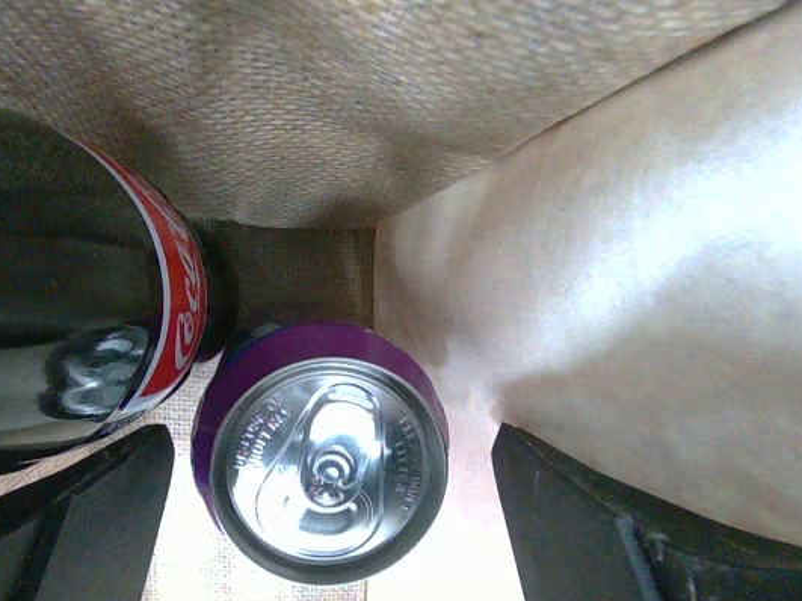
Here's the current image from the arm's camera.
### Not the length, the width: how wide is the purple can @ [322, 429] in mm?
About 57 mm

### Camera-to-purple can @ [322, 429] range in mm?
About 130 mm

